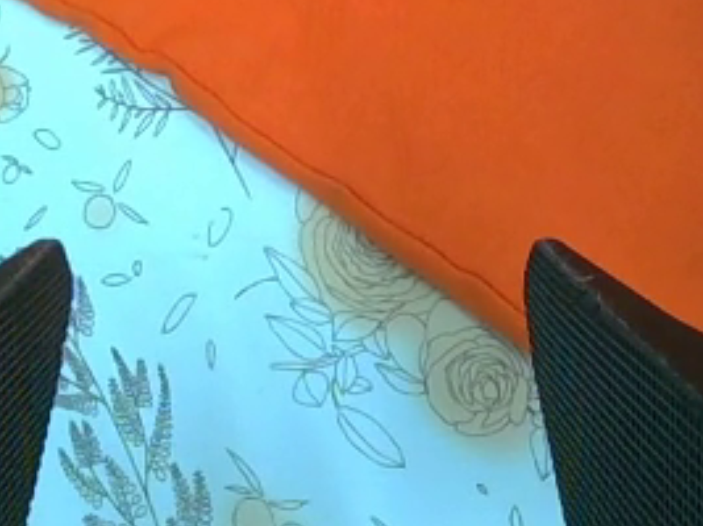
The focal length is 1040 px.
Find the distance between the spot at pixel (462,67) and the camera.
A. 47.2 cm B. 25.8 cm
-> B.
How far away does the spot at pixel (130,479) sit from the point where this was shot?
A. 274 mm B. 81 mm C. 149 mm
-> A.
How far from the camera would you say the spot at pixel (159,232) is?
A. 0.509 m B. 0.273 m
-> B.
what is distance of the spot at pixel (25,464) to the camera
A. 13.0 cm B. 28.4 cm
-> A.
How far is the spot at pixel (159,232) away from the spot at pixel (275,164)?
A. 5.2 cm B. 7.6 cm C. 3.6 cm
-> C.
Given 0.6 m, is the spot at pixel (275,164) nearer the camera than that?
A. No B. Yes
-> B.
